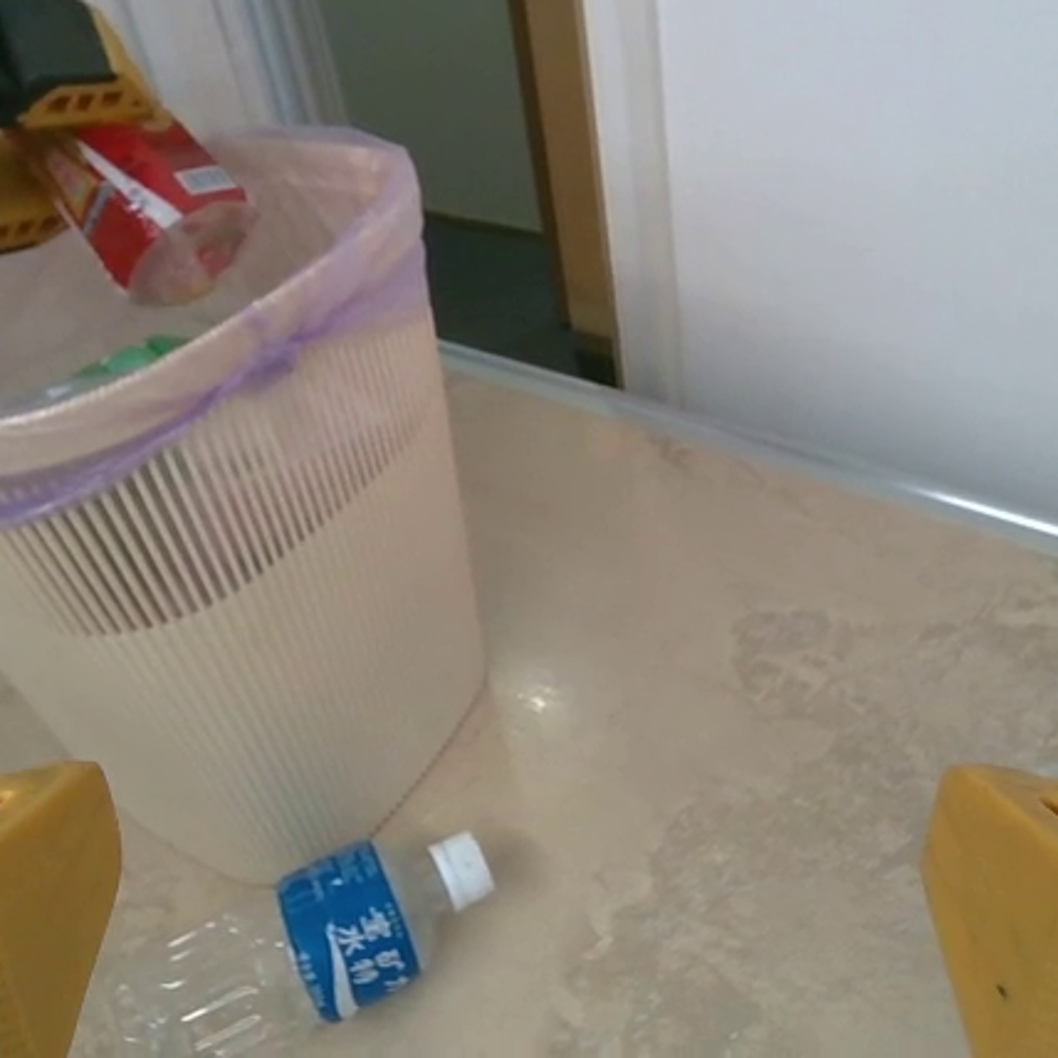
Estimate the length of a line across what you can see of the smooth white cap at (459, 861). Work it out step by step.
Actual size ≈ 3.0 cm
Edge pixels: (449, 837), (477, 901)
Apparent size = √((477 - 449)² + (901 - 837)²) = 70 px
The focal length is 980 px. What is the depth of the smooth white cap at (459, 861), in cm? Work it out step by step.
Distance from the camera = focal length × actual size / apparent size = 980 × 3.0 / 70 = 42.0 cm
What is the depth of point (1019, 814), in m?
0.078
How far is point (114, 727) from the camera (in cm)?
42.8
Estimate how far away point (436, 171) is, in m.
3.030
